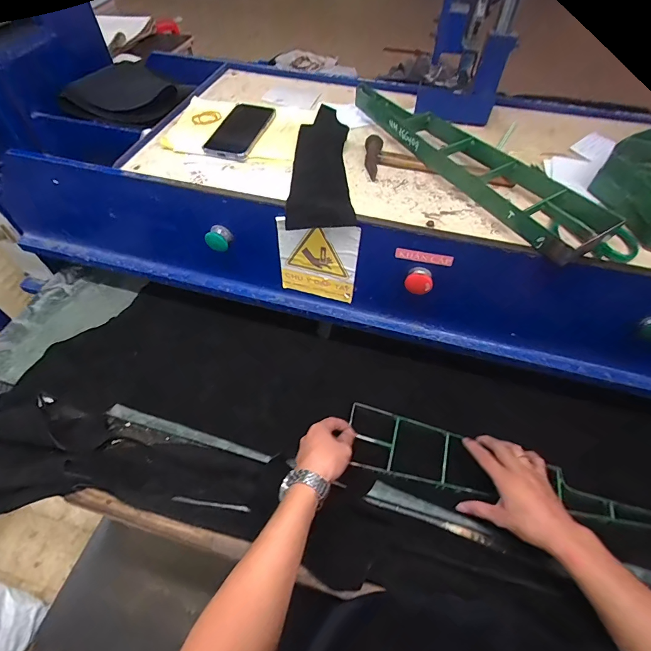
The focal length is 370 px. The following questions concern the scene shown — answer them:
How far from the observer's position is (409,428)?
0.635 m

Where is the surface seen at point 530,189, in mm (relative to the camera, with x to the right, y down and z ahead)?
(303, -201, 551)

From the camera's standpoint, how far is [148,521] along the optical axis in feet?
1.903

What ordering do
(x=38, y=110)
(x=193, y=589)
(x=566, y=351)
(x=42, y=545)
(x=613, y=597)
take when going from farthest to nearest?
(x=42, y=545) > (x=193, y=589) > (x=38, y=110) > (x=566, y=351) > (x=613, y=597)

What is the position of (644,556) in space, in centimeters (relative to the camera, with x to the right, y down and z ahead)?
(51.3, 37.2, 59.8)

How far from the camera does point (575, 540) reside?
0.454m

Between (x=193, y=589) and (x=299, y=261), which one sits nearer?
(x=299, y=261)

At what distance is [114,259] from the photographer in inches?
29.04

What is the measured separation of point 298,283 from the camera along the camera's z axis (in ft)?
2.134

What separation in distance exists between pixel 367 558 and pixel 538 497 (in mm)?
252

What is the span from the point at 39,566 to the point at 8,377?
1.176 meters

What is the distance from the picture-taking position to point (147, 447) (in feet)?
2.147

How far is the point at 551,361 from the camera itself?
1.979ft

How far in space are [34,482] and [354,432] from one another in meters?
0.503

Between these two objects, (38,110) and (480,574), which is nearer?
(480,574)

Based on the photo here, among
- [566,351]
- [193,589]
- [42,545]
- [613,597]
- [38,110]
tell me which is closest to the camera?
[613,597]

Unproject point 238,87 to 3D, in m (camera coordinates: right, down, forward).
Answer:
(-0.180, -0.493, 0.768)

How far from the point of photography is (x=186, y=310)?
776mm

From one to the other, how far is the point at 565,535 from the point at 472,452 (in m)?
0.146

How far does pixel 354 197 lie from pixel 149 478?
1.858ft

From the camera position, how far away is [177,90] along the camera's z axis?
686 millimetres

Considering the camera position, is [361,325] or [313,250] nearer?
[313,250]

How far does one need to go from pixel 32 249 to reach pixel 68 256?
0.091 meters
